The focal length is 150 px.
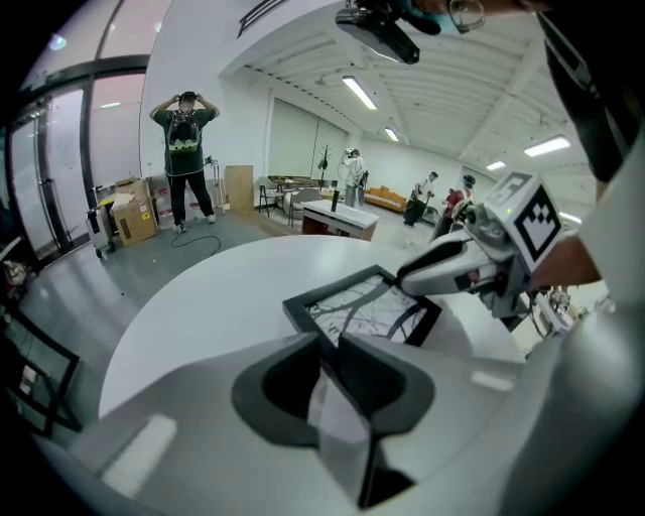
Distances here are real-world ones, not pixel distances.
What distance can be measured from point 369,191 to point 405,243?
3494mm

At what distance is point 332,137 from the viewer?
4109 mm

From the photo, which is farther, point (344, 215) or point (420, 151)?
point (420, 151)

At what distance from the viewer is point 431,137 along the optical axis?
10.717 ft

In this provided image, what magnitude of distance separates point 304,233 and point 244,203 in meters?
2.23

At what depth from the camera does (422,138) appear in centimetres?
361.9

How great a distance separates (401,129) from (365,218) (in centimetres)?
435.1

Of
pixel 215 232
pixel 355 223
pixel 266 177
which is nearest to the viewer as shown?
pixel 355 223

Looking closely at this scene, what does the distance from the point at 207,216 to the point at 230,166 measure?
1.24 meters

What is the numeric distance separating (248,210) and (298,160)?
1.96 metres

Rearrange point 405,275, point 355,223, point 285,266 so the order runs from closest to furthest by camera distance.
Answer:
point 405,275 < point 285,266 < point 355,223

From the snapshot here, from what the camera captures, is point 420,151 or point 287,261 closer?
point 287,261

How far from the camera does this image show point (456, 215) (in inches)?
77.86

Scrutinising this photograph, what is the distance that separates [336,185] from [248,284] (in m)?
6.01

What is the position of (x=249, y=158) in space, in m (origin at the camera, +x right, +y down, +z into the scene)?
(-1.527, -1.954, 2.485)

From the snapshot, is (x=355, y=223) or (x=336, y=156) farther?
(x=336, y=156)

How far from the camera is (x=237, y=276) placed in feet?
0.58

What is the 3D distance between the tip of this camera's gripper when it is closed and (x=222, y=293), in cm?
13.4

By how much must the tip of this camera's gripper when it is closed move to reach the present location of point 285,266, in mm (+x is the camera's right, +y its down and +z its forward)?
(-67, -41, 101)

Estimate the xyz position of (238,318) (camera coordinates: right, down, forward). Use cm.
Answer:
(-8.8, 6.1, 13.3)

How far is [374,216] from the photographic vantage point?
1319 millimetres

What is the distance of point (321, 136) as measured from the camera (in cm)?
380.7

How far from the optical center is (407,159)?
4.55 metres

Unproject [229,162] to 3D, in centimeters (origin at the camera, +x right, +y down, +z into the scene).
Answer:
(-177.0, -172.6, 220.5)

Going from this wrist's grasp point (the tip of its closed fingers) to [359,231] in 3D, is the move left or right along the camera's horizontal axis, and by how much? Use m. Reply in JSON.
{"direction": "right", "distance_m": 0.228}

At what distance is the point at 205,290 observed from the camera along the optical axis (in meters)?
0.15
